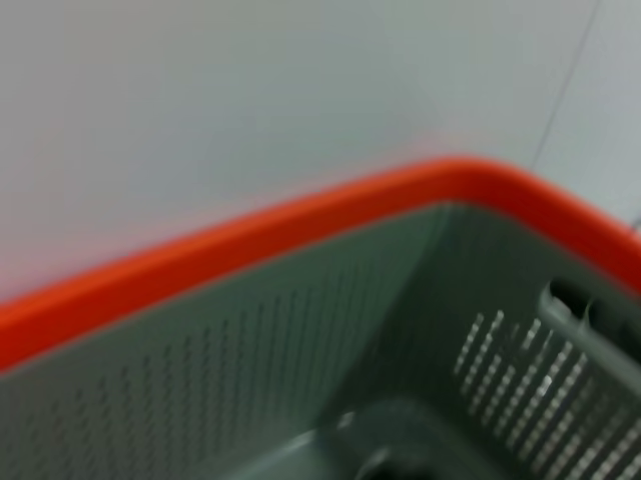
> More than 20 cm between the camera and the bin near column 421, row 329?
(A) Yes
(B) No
(A)
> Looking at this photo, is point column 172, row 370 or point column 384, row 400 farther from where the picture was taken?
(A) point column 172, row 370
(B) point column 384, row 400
(B)
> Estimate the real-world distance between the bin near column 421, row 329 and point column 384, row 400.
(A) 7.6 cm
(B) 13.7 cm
(A)
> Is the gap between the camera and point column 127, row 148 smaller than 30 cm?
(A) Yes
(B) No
(A)
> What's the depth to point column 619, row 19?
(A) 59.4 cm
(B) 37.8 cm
(B)
